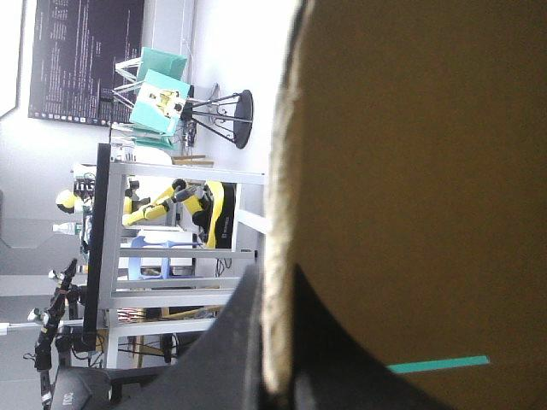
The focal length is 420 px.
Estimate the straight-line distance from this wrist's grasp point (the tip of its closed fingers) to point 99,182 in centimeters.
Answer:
165.2

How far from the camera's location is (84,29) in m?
4.816

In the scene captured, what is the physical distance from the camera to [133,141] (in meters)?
3.330

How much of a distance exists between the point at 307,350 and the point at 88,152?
530.9cm

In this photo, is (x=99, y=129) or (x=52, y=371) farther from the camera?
(x=99, y=129)

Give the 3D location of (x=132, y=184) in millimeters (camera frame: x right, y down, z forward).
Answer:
(-1113, -2, 3444)

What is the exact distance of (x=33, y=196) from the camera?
4.745 m

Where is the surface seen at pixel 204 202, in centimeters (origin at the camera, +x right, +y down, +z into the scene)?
(-53.9, 14.7, 348.9)

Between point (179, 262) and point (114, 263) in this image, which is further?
point (179, 262)

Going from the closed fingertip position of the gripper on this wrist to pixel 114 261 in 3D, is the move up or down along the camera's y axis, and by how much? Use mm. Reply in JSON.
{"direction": "down", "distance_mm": 288}

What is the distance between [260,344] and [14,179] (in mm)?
5371

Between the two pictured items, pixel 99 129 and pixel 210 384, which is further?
pixel 99 129

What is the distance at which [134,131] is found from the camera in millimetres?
3291

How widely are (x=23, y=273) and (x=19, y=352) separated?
114.3 centimetres

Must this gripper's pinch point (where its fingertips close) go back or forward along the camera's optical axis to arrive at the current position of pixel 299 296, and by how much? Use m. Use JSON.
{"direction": "back", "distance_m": 0.025}

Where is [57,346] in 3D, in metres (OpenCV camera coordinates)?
(-0.897, 0.687, 1.806)

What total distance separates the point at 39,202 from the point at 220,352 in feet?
17.572

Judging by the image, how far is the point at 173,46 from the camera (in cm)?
496.6

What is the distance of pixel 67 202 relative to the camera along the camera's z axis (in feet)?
10.428

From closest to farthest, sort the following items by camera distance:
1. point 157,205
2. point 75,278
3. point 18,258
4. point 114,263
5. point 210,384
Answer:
point 210,384, point 114,263, point 75,278, point 157,205, point 18,258

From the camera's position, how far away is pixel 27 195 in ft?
15.499

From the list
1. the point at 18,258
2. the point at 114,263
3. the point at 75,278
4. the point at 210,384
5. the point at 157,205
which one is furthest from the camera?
the point at 18,258

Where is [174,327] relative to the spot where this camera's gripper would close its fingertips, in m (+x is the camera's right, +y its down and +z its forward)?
(-0.439, 0.629, 1.834)

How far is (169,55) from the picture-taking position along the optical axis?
10.811 feet

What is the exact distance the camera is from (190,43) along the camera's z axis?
5008 millimetres

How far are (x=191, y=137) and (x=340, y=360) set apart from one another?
482.6cm

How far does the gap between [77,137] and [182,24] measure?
179.2 cm
